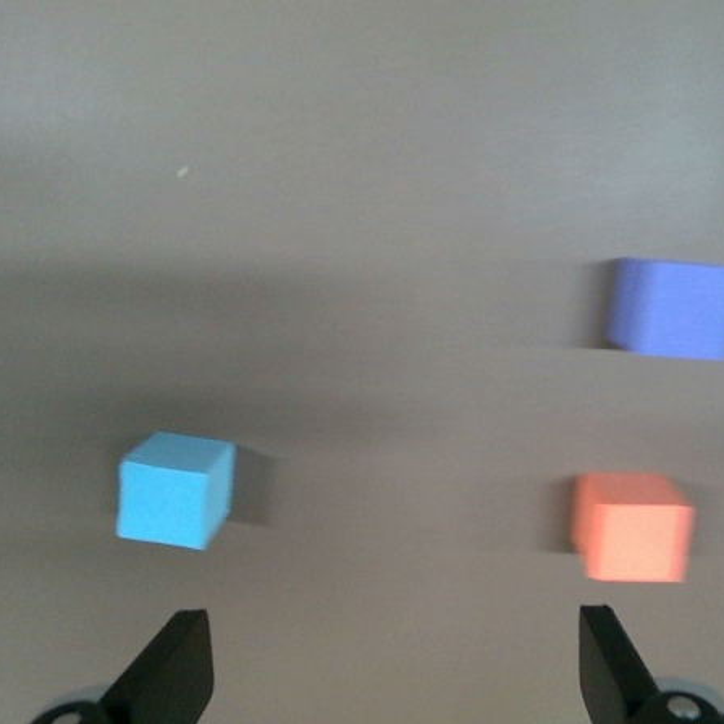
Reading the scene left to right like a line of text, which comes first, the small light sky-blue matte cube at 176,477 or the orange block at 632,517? The small light sky-blue matte cube.
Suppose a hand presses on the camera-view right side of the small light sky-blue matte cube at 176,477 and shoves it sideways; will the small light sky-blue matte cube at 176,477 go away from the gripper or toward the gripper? Away from the gripper.
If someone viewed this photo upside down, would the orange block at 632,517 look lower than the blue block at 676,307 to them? No.
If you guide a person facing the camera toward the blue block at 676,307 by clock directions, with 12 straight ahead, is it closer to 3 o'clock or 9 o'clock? 9 o'clock.
